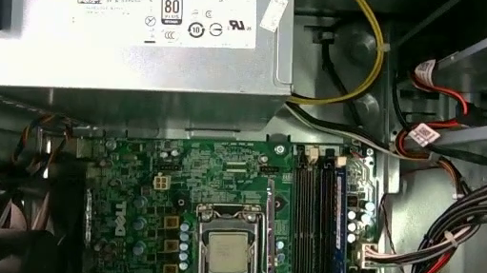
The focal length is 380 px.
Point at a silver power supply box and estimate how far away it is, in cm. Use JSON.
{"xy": [147, 26], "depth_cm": 15.6}
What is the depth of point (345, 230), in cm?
27.5
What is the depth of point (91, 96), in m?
0.171
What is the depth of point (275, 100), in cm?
16.9
